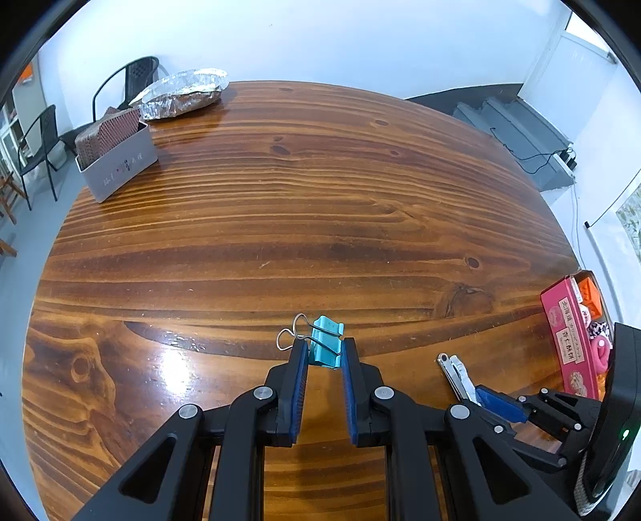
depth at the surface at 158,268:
7.3in.
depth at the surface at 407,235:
9.9in.
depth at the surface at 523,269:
10.7in.
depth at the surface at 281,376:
3.7in.
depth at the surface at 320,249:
8.7in.
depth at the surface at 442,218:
10.9in.
